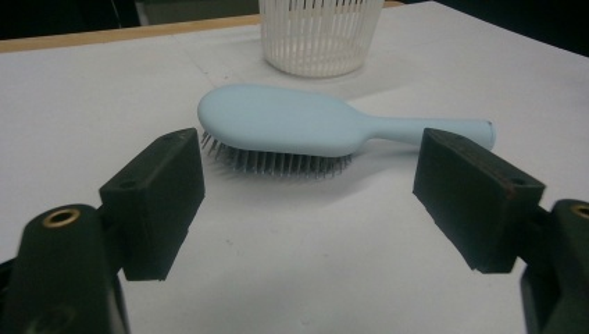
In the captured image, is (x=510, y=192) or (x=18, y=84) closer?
(x=510, y=192)

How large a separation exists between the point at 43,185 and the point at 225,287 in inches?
5.63

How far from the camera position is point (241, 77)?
1.059ft

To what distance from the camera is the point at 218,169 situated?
220 millimetres

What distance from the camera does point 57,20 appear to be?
1.233 m

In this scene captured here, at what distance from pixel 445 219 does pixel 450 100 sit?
10.90 inches

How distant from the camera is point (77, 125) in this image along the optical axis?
242 millimetres

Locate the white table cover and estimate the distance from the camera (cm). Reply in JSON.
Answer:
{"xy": [292, 256], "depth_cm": 17.4}

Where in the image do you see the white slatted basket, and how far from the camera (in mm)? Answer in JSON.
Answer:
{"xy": [320, 36], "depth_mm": 297}

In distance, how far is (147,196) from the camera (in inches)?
2.79

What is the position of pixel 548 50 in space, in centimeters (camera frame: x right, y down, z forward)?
(39.6, -18.2, 46.8)

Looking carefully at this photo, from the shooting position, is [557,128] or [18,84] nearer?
[18,84]

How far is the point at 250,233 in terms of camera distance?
0.183 metres

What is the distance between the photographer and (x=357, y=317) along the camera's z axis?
152mm

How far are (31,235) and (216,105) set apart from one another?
0.488 feet

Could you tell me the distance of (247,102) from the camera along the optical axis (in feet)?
0.681

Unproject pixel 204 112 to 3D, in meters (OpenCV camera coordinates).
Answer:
(-0.059, -0.036, 0.196)

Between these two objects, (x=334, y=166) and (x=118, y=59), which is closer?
(x=334, y=166)

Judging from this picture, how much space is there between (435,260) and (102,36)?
0.466m
